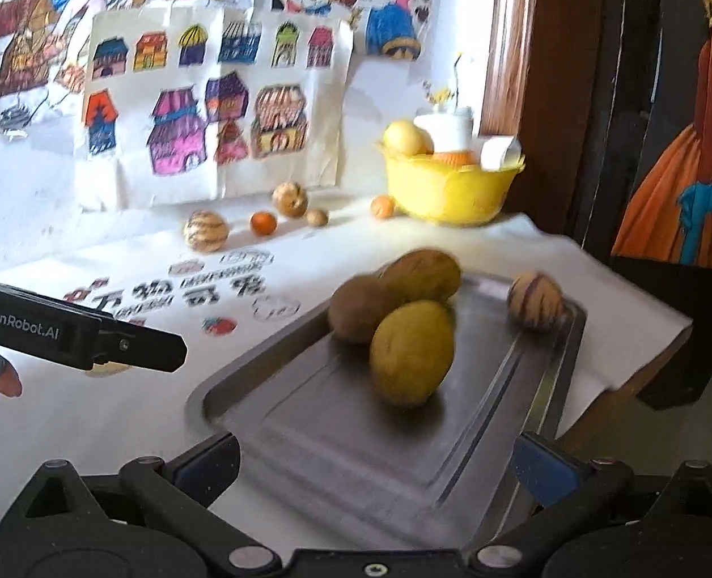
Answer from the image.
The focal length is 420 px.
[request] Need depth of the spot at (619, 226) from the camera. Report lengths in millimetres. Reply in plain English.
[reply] It's about 780 mm away.
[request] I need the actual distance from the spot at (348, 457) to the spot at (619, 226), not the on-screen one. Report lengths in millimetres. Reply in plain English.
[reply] They're about 828 mm apart.
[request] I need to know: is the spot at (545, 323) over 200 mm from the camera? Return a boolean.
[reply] True
